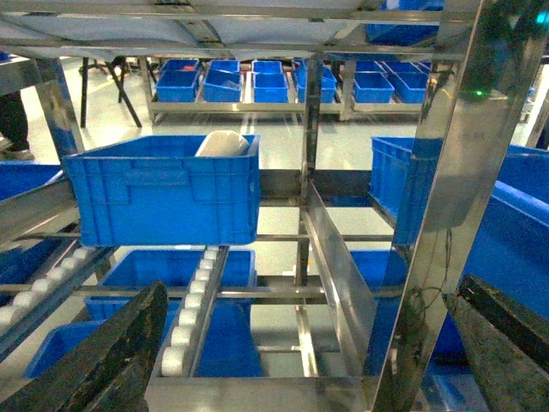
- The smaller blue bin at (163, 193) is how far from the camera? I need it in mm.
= 585
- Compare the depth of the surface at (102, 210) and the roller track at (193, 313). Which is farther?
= surface at (102, 210)
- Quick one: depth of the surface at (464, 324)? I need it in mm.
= 100
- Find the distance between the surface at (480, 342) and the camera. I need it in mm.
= 91
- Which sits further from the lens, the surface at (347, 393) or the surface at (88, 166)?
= surface at (88, 166)
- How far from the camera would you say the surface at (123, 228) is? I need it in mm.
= 605
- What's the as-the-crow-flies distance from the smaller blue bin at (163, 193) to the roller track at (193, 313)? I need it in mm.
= 233
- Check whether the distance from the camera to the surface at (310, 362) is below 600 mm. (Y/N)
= N
